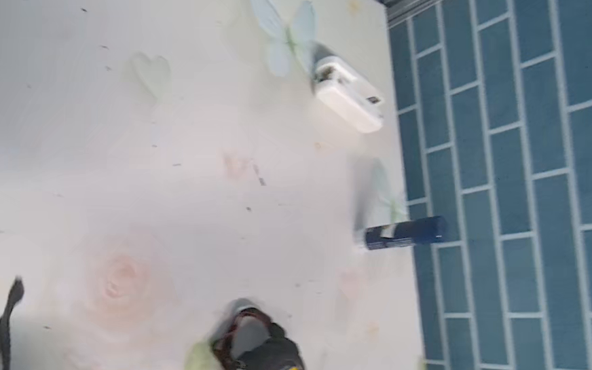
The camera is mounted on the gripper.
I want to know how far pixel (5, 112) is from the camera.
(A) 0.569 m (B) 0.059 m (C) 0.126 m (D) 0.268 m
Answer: D
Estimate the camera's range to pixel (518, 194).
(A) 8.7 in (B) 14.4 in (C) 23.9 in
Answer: C
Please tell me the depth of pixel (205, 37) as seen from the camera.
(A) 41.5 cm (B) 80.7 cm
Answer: A
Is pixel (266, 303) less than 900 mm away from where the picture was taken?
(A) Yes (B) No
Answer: A
